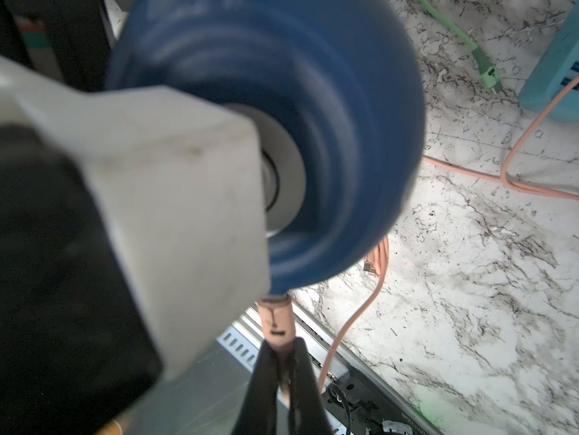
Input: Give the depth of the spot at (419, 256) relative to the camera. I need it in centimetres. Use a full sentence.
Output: The spot at (419, 256) lies at roughly 27.2 cm from the camera.
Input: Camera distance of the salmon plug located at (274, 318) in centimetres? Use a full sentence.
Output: The depth of the salmon plug located at (274, 318) is 8.3 cm.
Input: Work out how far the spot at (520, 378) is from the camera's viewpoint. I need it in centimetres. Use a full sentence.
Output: Looking through the camera, the spot at (520, 378) is about 29.0 cm away.
